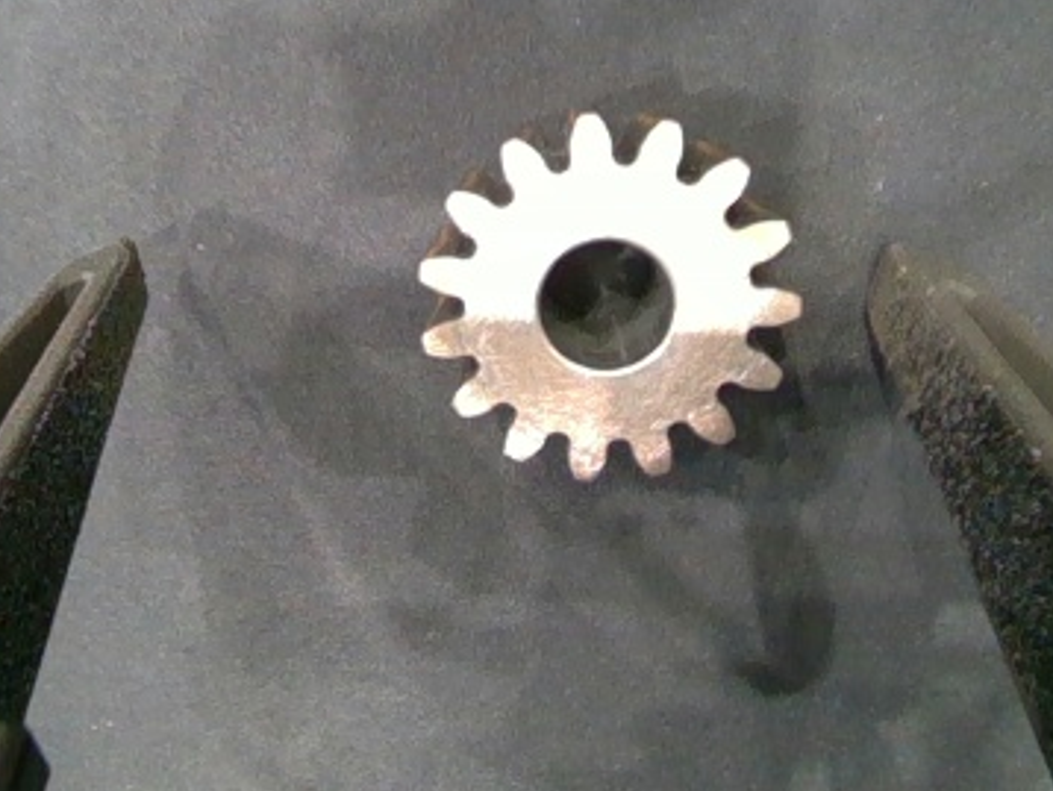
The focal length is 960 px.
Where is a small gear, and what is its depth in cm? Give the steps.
Location: (613, 304)
Edges: (602, 118), (617, 438)
Apparent span = √((617 − 602)² + (438 − 118)²) = 320 px
True span ≈ 3.9 cm
Depth = focal length × true span / apparent span = 960 × 3.9 / 320 = 11.7 cm
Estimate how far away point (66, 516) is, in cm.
9.8
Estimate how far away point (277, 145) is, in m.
0.132
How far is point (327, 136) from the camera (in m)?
0.131
